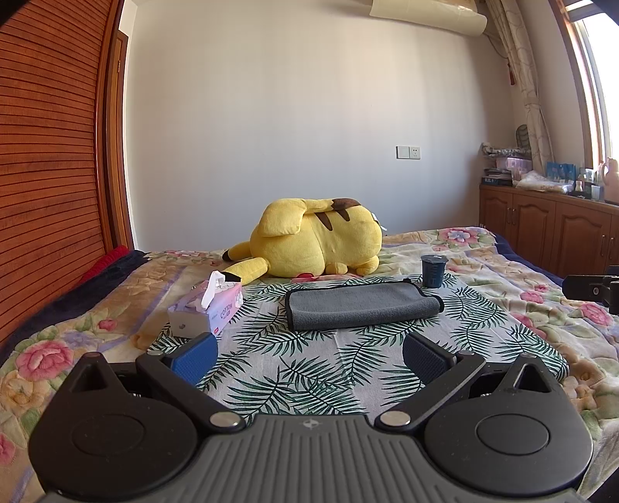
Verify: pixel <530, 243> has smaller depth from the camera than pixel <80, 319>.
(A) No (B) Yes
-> A
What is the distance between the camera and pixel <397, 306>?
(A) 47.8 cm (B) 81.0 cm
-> A
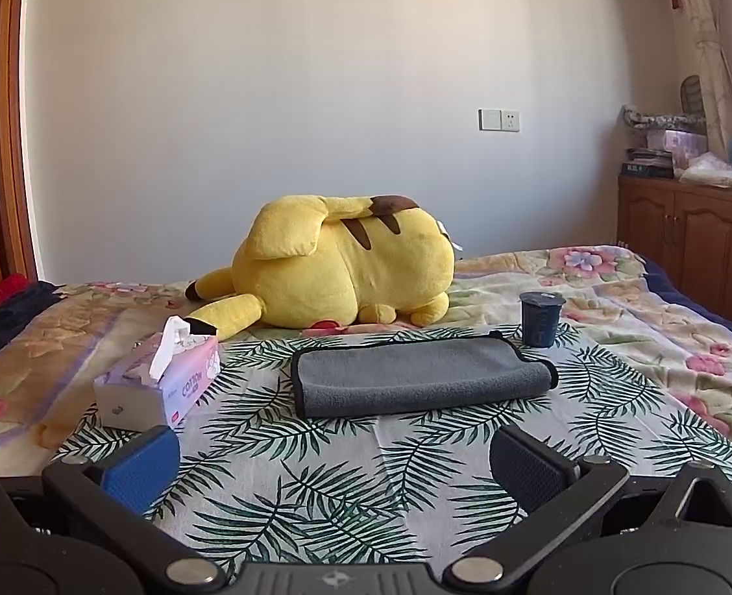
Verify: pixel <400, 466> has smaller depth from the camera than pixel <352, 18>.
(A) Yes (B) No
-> A
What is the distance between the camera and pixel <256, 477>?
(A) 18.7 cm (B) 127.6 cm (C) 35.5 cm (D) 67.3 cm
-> C
